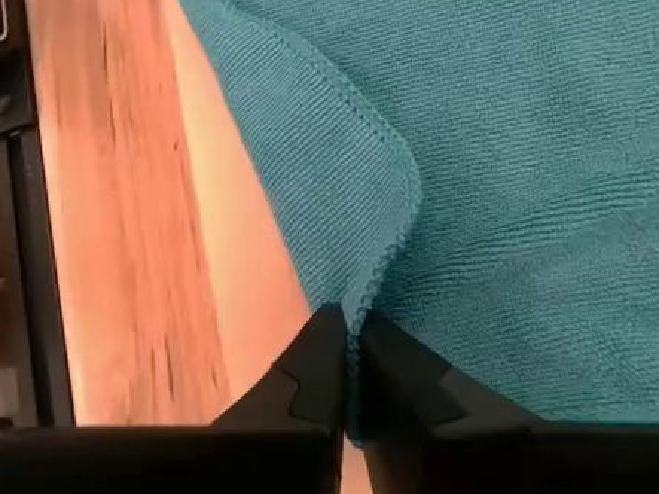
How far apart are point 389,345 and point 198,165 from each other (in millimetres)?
80

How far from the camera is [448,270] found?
4.43 inches

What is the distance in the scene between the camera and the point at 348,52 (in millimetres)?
126

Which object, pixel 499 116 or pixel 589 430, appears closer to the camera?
pixel 589 430

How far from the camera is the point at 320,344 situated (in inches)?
3.19

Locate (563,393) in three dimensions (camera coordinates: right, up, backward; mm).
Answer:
(50, -31, -105)

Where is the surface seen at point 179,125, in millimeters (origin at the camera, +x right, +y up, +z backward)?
(-43, 35, -135)

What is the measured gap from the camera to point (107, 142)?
0.141 meters

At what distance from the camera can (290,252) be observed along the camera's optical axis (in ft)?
0.395

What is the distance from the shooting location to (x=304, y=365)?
0.073 meters

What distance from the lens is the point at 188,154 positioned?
0.134 m

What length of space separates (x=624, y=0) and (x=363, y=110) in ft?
0.204

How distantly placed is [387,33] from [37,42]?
115mm

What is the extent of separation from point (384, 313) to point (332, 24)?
0.077m

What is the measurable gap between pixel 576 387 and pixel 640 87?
67 millimetres

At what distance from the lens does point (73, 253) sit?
0.141 m

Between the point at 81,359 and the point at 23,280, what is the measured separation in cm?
3.4

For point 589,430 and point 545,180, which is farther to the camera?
point 545,180

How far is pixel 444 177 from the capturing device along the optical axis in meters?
0.116

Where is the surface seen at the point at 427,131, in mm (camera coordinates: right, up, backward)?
(24, 28, -119)

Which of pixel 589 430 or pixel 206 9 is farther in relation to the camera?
pixel 206 9
